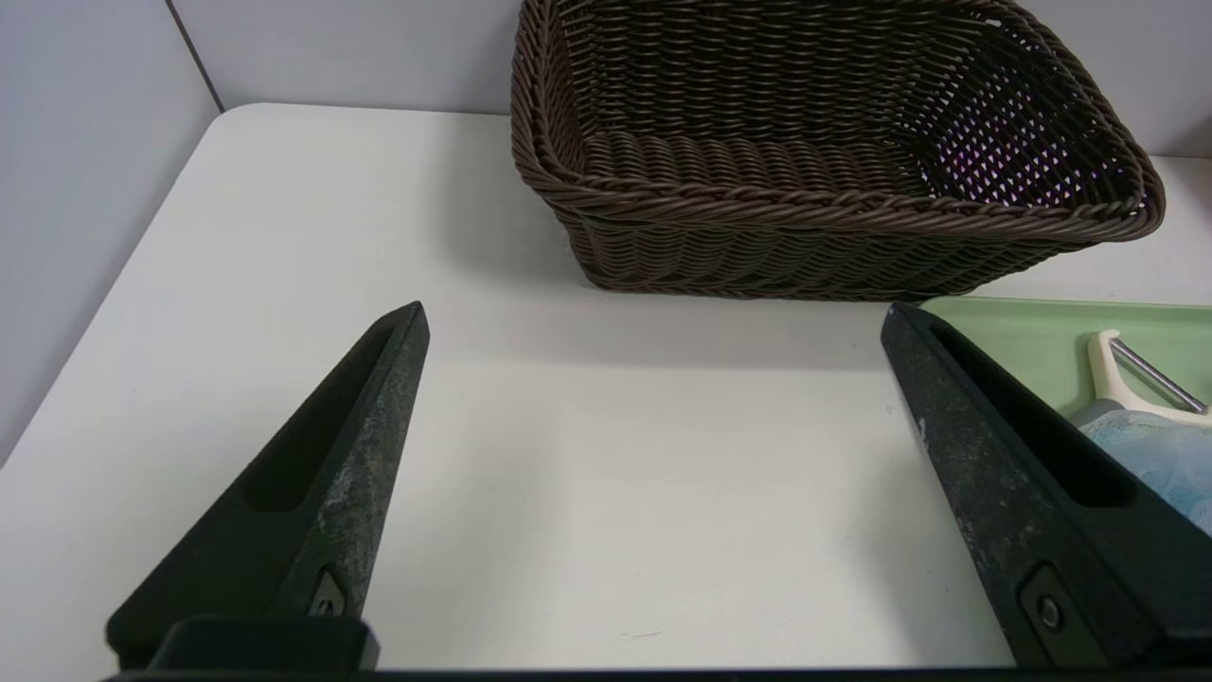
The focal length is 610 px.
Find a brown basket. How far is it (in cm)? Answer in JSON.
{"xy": [814, 199], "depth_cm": 25.4}
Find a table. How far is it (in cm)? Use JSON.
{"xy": [587, 493], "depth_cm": 27.7}
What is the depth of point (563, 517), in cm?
26.9
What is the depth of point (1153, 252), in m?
0.391
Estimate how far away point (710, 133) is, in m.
0.411
